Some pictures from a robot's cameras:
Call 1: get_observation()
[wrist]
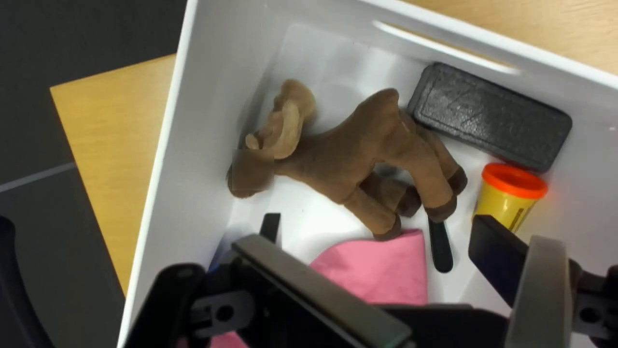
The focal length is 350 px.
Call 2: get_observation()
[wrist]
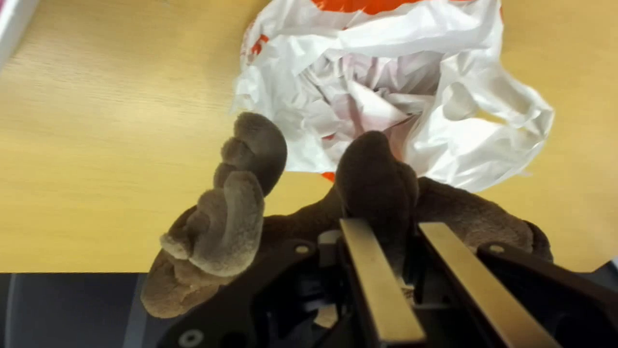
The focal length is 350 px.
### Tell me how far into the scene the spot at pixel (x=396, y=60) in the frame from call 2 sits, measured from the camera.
Estimated at 45.0 cm.

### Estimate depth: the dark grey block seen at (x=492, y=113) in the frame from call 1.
29.3 cm, roughly.

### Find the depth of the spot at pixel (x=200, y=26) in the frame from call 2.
I'd say 43.0 cm.

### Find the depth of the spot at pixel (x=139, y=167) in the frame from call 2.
58.6 cm, roughly.

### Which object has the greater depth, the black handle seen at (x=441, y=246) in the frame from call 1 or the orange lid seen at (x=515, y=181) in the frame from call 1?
The black handle is more distant.

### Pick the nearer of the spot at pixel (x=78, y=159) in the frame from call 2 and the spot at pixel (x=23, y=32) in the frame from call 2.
The spot at pixel (x=23, y=32) in the frame from call 2 sits closer.

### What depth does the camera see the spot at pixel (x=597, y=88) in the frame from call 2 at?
Roughly 58.4 cm.

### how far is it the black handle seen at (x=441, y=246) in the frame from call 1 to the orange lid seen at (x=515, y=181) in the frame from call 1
roughly 9.2 cm

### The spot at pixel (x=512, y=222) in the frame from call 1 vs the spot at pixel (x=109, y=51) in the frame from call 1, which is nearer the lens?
I'd say the spot at pixel (x=512, y=222) in the frame from call 1.

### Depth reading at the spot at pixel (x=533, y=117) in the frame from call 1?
28.8 cm.

